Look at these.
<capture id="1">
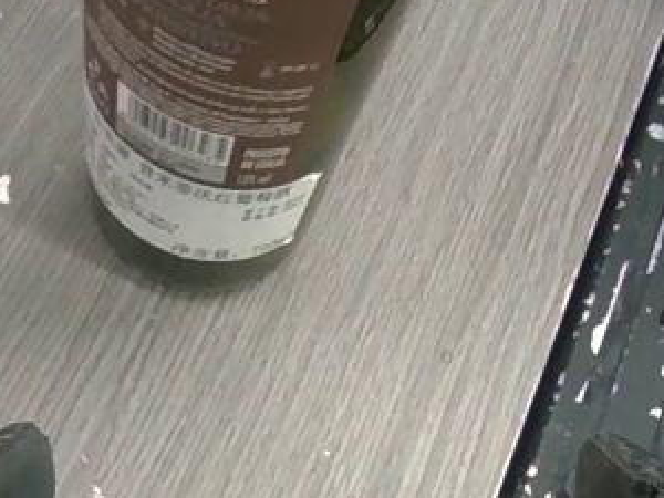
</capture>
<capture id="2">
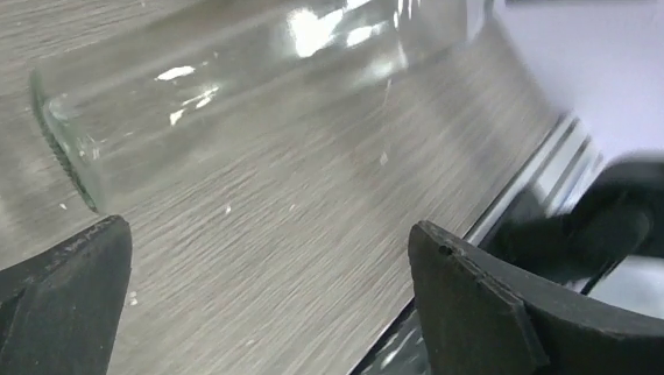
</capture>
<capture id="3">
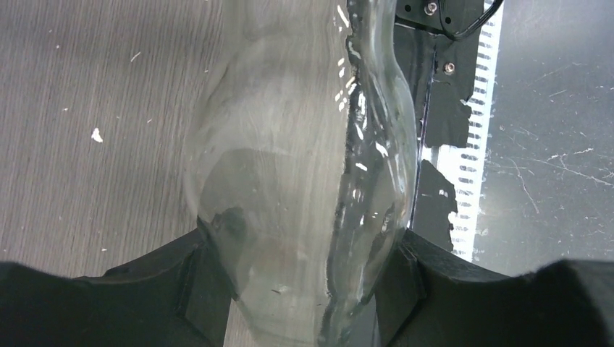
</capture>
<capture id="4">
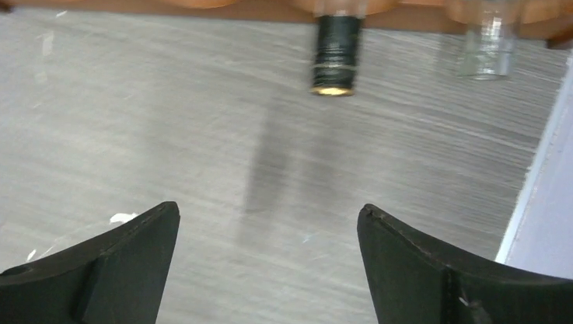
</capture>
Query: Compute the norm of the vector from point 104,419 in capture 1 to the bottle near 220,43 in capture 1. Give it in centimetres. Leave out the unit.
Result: 14.3
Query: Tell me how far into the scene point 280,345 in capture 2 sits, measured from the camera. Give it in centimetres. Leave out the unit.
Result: 29.5
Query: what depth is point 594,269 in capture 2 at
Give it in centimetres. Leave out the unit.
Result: 41.0
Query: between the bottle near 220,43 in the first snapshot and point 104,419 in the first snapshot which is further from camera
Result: point 104,419 in the first snapshot
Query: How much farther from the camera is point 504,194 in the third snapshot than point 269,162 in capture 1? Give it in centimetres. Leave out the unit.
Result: 6.0
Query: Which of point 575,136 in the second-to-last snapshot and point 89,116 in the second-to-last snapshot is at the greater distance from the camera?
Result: point 575,136 in the second-to-last snapshot
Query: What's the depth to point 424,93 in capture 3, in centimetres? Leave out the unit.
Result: 28.0
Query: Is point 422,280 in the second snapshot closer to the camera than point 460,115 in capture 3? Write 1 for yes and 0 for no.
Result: 1
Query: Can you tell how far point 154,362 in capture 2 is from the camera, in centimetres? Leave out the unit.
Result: 24.3
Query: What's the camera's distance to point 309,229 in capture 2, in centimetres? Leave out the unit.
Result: 33.9
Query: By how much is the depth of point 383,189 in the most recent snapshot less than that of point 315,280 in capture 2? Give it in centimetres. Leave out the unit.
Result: 7.1
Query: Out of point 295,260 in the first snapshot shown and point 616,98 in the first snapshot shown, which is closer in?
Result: point 295,260 in the first snapshot shown
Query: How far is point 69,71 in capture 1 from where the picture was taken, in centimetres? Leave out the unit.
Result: 33.8
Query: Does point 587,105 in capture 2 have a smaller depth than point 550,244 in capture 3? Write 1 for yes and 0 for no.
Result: 0
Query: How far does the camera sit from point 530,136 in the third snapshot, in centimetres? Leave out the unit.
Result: 30.3
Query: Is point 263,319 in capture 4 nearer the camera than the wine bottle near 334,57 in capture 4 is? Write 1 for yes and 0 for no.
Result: 0
